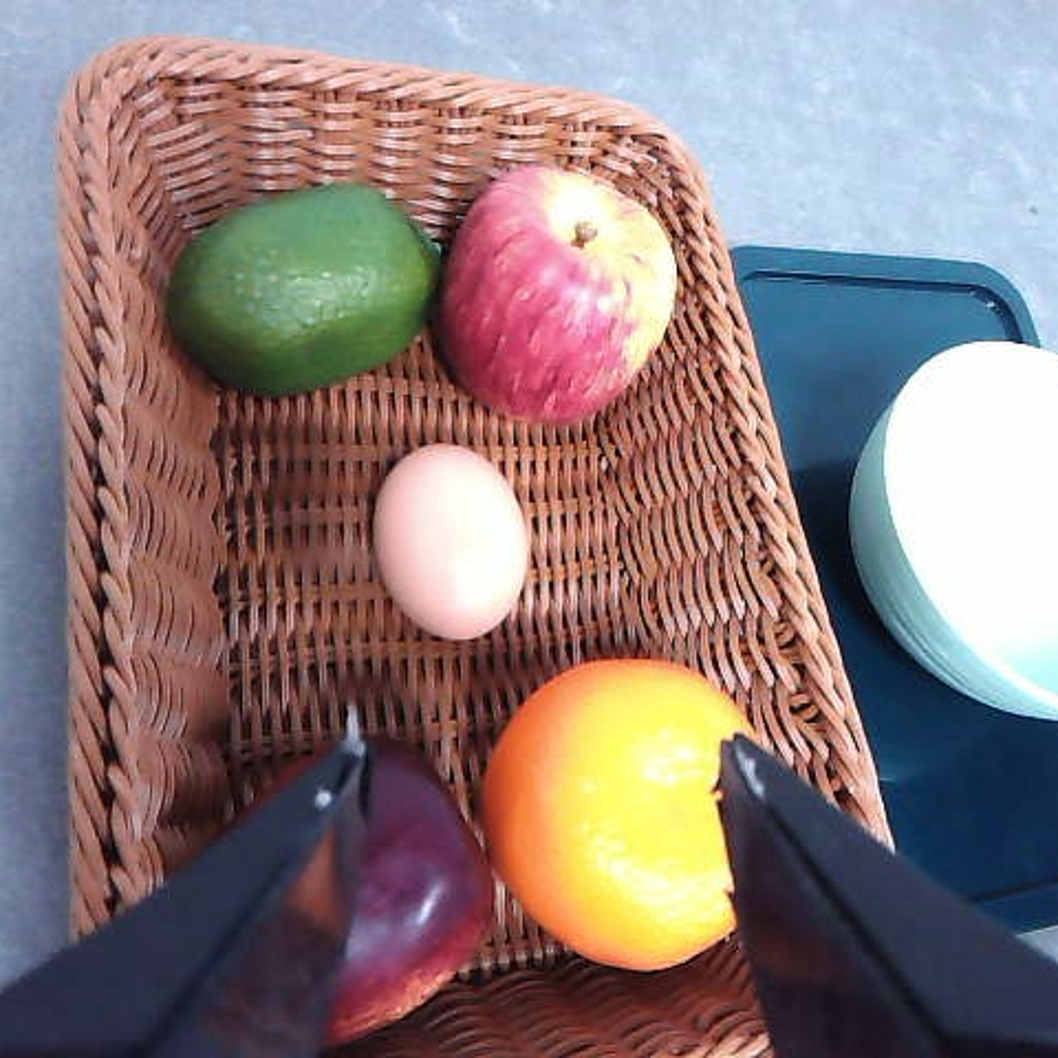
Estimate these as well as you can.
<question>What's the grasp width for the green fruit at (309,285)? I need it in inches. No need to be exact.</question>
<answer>The true width of the green fruit at (309,285) is 2in.</answer>
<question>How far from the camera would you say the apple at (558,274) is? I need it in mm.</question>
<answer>Measured from the camera, the apple at (558,274) is 284mm away.</answer>
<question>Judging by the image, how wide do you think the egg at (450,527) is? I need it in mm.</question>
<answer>A gripper closing on the egg at (450,527) needs an opening of about 44mm.</answer>
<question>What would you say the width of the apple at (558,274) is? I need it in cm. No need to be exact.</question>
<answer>Width-wise, the apple at (558,274) comes in at 7cm.</answer>
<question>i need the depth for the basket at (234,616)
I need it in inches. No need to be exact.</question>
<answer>In camera coordinates, the basket at (234,616) has a depth of 11in.</answer>
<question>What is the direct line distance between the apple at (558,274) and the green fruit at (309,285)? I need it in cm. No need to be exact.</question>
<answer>A string stretched from the apple at (558,274) to the green fruit at (309,285) would measure 7cm.</answer>
